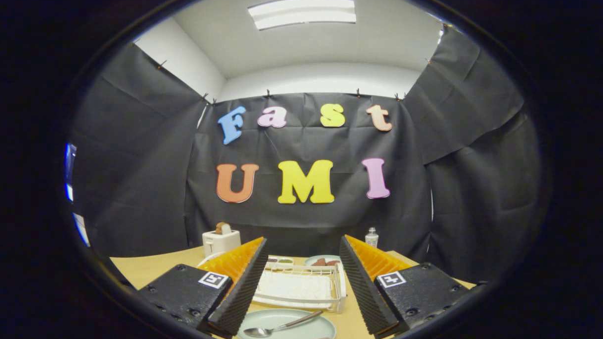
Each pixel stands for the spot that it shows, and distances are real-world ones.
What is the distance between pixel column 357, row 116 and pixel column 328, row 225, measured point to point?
It comes to 37.2 inches.
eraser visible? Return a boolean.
False
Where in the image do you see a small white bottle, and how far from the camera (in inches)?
column 371, row 237, 22.8 inches
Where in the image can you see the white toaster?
column 220, row 240
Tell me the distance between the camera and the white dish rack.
Depth: 14.6 inches.
